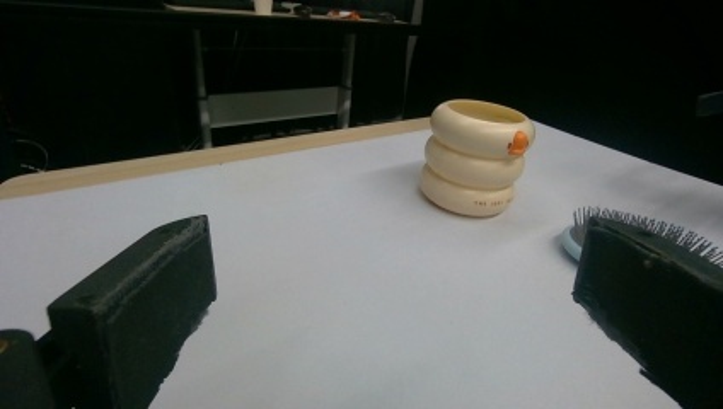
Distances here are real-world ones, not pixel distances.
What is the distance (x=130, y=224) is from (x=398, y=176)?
282 millimetres

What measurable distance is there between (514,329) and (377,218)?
158 millimetres

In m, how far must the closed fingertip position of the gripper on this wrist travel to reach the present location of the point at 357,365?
0.140

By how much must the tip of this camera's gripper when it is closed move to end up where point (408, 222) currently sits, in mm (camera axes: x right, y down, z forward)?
(36, 10, 251)

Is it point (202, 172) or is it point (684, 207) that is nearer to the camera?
point (202, 172)

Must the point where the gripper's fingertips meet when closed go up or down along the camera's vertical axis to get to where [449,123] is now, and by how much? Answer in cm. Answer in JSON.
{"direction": "up", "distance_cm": 8.4}

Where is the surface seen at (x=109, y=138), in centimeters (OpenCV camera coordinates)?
(-91.2, -23.9, 133.1)

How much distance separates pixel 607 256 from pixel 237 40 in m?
1.819

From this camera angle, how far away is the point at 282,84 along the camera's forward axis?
1.843m

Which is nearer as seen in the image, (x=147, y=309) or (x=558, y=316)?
(x=147, y=309)

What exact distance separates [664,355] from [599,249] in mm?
24

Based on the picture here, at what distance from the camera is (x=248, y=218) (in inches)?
13.33

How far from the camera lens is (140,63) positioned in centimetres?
124.2

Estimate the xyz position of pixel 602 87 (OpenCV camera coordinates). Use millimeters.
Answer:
(760, -369, 1159)

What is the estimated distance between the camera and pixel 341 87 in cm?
195.0

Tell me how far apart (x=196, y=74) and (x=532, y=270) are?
151.5cm

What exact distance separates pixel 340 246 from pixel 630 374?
22.2 cm

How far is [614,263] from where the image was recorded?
8.1cm

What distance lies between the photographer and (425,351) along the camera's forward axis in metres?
0.235

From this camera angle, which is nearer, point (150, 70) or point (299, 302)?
point (299, 302)

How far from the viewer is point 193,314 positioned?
7.5 cm

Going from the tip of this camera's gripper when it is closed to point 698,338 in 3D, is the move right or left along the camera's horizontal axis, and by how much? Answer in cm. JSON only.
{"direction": "right", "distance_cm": 5.0}

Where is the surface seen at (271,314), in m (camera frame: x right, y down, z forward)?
(-0.060, 0.073, 0.247)

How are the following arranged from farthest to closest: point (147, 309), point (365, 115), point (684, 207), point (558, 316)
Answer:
point (365, 115)
point (684, 207)
point (558, 316)
point (147, 309)

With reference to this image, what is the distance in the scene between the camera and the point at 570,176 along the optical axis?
1.670ft

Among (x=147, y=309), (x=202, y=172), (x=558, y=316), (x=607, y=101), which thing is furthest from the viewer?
(x=607, y=101)

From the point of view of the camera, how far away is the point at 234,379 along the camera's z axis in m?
0.204
